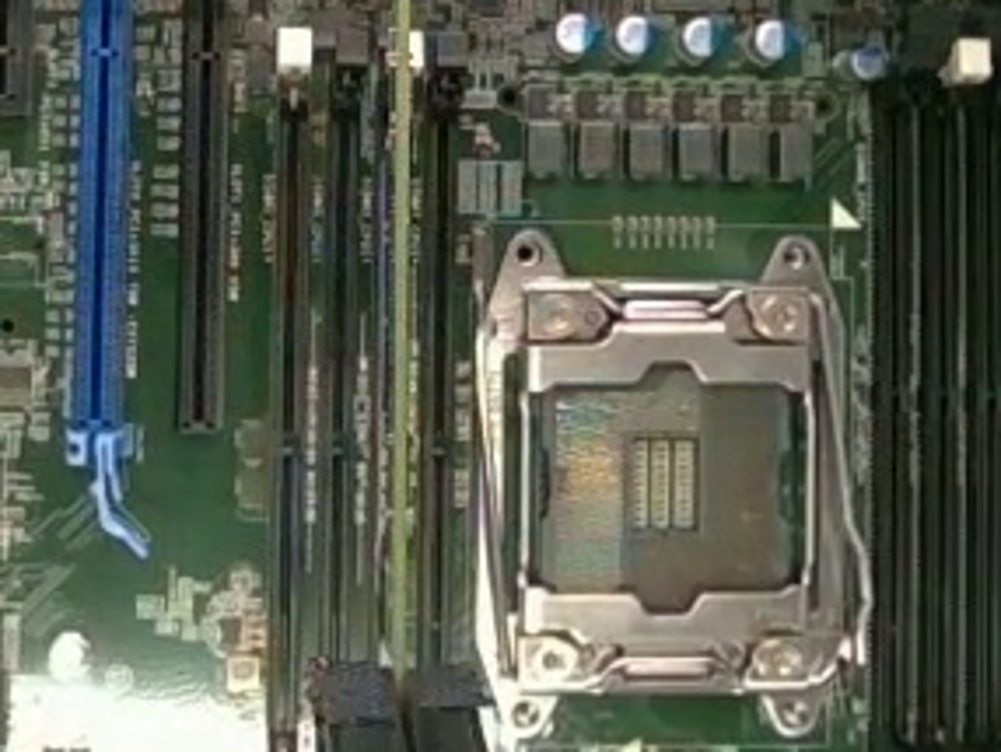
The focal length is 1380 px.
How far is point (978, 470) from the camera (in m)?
0.290
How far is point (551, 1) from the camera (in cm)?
29.4
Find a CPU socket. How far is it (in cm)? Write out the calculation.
Position in the image: (670, 543)
Edge pixels: (672, 281), (672, 690)
Apparent span = 690 - 281 = 409 px
Physical span ≈ 8.4 cm
Depth = focal length · physical span / apparent span = 1380 · 8.4 / 409 = 28.3 cm
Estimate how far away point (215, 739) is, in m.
0.284
